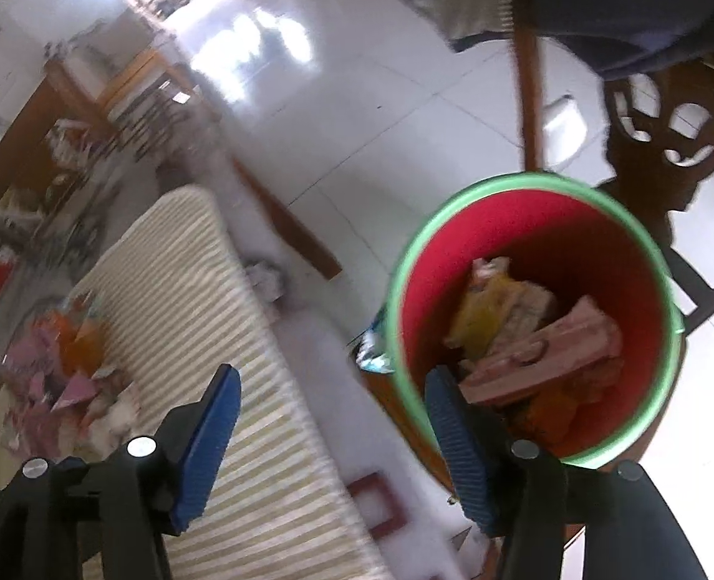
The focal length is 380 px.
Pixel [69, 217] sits 52.4 centimetres from the camera.
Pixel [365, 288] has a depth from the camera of 112.3 centimetres.
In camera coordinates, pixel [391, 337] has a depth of 30.0 centimetres.
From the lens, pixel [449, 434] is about 9.3 centimetres away.
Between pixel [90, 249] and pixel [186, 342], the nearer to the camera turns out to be pixel [186, 342].
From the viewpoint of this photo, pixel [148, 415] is 27.0 centimetres away.
